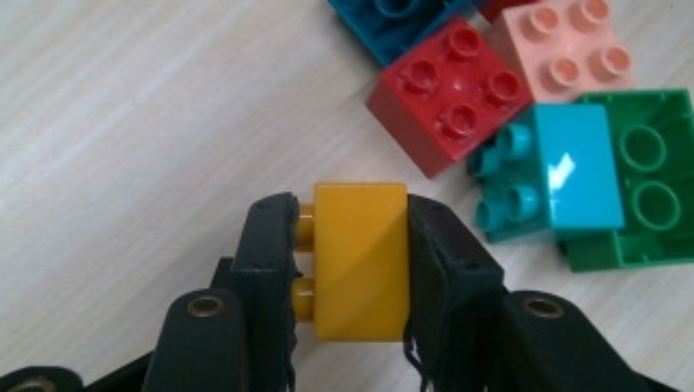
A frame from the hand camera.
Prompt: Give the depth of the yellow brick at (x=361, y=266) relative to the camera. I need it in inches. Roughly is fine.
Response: 4 inches

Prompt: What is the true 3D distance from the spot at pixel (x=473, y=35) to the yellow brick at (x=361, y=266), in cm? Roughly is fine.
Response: 8 centimeters

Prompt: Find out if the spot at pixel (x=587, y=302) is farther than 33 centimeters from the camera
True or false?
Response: False

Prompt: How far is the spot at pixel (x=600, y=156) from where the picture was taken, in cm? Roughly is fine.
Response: 12 centimeters

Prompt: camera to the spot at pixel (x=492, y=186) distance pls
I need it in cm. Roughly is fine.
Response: 14 centimeters

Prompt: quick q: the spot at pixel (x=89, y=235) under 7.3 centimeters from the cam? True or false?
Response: False

